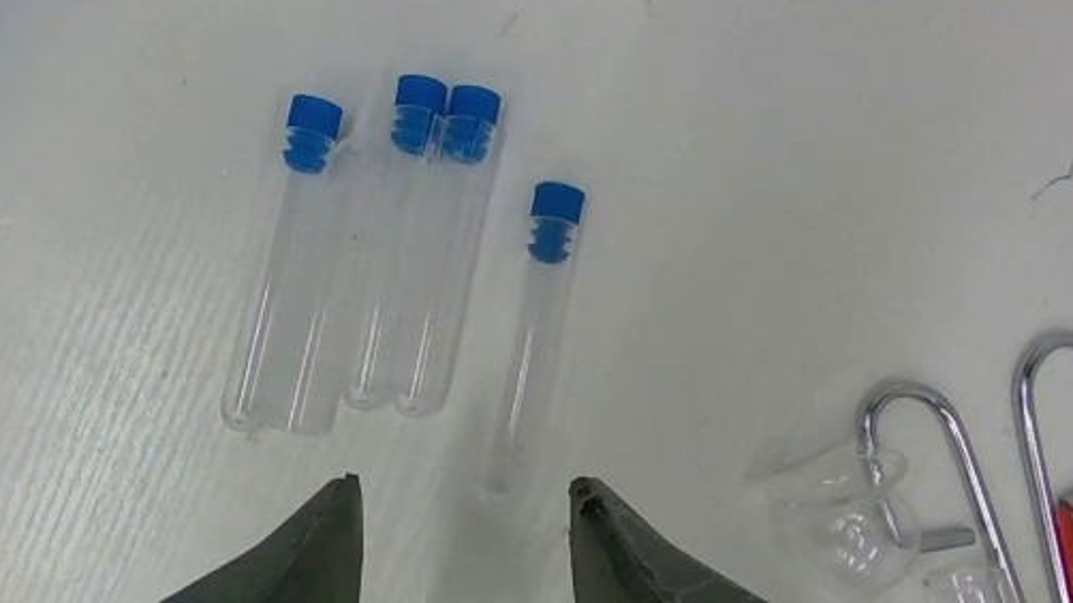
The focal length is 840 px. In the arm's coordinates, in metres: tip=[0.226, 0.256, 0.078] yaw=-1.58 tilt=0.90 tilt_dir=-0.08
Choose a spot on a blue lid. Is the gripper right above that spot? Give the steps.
Blue lid: pixel (317, 114)
Going straight down, the gripper lands at: (445, 467)
Gap right in the image: about -0.032 m
Gap up in the image: about 0.088 m
Image right, in the arm's axes = (cos(yaw), sin(yaw)) = (cos(-1.58), sin(-1.58)) = (-0.009, -1.000)
Image up, in the arm's axes = (-sin(yaw), cos(yaw)) = (1.000, -0.009)
Move = gap right * image right + gap up * image up = -0.032 * (-0.009, -1.000) + 0.088 * (1.000, -0.009) = (0.088, 0.031) m
New position = tip + move = (0.226, 0.256) + (0.088, 0.031) = (0.314, 0.287) m
Length of the move = sqrt(0.088^2 + 0.031^2) = 0.093 m
Lined up (within 0.02 m)? 0.093 >= 0.02, so no
